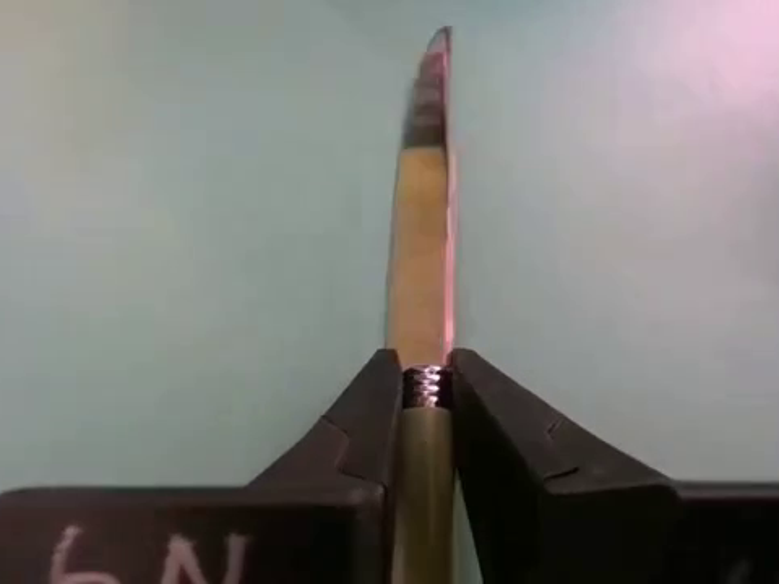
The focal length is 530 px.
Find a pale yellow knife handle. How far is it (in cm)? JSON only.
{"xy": [422, 562], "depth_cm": 8.5}
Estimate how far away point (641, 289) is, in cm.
11.7
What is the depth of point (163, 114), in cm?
16.5
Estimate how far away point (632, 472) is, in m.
0.061
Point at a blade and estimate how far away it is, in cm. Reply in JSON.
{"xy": [422, 227], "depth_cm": 12.8}
